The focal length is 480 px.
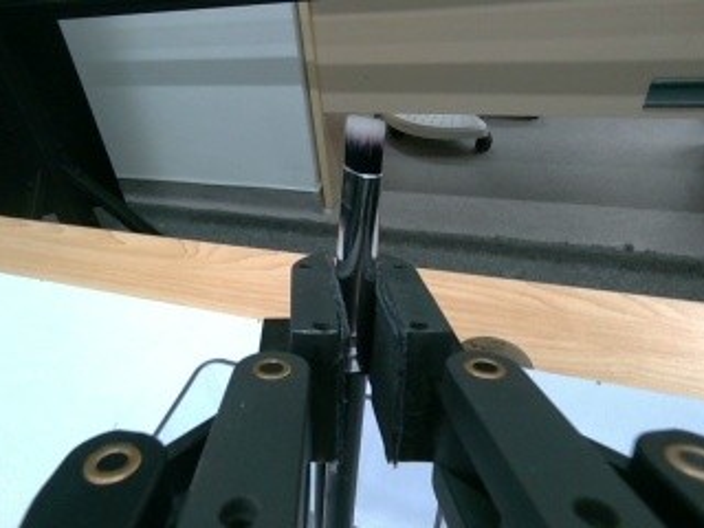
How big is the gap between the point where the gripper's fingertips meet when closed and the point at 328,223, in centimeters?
138.8

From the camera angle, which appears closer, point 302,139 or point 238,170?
point 302,139

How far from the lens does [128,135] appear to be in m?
1.537

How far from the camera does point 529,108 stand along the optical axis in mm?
1226

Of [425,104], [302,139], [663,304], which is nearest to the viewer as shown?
[663,304]

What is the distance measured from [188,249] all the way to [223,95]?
1.088 m

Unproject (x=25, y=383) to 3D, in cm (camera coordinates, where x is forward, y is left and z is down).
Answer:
(28.6, 20.9, 7.7)

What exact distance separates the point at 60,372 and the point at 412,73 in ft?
3.768

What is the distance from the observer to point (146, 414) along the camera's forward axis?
26.4cm

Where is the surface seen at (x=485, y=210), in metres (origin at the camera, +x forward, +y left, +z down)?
(1.491, -0.397, -0.163)

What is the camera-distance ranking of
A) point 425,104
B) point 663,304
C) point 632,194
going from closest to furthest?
1. point 663,304
2. point 425,104
3. point 632,194

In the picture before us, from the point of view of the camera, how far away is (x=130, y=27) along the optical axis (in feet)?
4.266

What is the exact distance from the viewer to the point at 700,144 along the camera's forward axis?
1.692 m

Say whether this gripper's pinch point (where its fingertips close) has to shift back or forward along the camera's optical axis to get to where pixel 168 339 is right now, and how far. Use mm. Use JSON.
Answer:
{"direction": "forward", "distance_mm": 196}

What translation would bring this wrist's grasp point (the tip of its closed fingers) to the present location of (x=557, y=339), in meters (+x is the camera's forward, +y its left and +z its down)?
(0.201, -0.130, 0.041)

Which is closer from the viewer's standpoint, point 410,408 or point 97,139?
point 410,408

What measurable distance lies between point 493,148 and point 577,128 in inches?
13.31

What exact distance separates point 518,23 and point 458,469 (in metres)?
1.231

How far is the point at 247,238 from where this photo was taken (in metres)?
1.468

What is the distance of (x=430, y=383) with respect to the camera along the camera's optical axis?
0.258ft

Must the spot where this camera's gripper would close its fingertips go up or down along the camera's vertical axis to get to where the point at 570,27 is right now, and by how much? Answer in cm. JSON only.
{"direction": "up", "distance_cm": 52.2}

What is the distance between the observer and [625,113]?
1172 millimetres

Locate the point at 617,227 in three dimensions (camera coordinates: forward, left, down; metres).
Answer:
(1.387, -0.725, -0.100)

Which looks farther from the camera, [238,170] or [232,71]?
[238,170]

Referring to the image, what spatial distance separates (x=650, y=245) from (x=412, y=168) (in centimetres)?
74.9

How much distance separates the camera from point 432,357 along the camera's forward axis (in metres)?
0.077

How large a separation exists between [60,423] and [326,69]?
46.84 inches
